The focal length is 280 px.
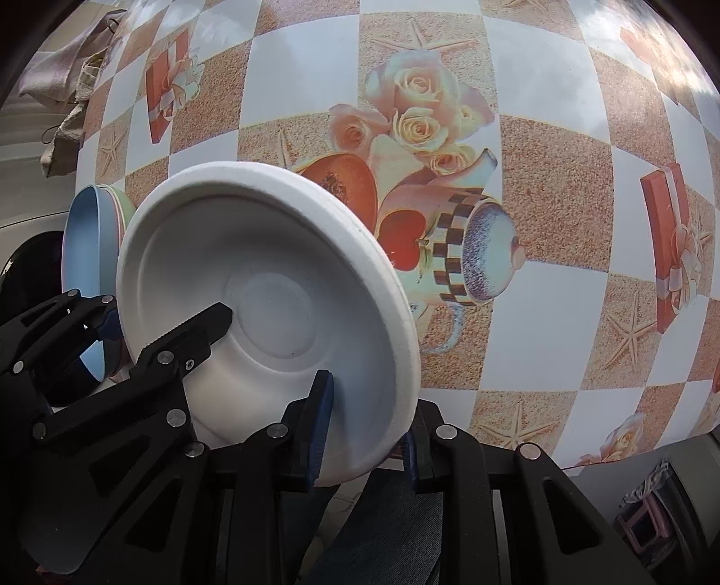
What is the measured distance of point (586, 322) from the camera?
13.3 cm

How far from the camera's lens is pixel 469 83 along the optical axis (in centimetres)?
10.9

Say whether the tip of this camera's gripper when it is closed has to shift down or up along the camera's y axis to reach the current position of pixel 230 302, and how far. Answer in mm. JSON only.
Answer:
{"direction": "up", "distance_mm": 39}

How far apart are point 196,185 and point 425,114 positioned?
122mm

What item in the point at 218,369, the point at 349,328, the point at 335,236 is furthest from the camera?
the point at 218,369

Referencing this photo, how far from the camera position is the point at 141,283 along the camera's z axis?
9.4 centimetres

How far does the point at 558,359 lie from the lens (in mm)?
144

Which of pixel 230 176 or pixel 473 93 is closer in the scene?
pixel 230 176

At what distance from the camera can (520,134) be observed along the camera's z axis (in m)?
0.113

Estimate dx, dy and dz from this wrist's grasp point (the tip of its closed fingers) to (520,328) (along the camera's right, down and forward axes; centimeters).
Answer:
(9.3, -2.4, 1.6)

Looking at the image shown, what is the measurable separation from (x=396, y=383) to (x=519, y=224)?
11.5 cm

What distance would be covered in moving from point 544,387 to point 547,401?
0.014 metres

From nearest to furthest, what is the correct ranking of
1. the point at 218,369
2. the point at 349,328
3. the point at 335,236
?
the point at 335,236 < the point at 349,328 < the point at 218,369

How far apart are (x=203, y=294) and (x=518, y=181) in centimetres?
17.3

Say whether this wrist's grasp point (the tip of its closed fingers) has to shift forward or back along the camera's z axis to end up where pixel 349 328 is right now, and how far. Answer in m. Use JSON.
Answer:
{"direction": "back", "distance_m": 0.024}

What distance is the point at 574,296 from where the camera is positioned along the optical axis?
0.131 meters

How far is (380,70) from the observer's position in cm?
11.6

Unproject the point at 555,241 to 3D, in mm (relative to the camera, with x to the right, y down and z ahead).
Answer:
(109, -37, 126)

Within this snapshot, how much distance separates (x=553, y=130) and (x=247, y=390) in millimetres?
221

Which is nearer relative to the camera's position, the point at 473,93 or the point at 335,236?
the point at 335,236

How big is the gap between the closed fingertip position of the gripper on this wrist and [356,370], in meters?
0.027

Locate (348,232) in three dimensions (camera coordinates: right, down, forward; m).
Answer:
(-0.003, -0.017, 0.063)

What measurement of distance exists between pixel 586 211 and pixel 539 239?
0.039 metres

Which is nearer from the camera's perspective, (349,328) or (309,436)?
(309,436)

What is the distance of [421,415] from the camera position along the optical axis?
8.6 centimetres

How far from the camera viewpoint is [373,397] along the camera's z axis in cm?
9.6

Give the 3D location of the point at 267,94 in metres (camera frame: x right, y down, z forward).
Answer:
(-0.061, -0.137, 0.132)
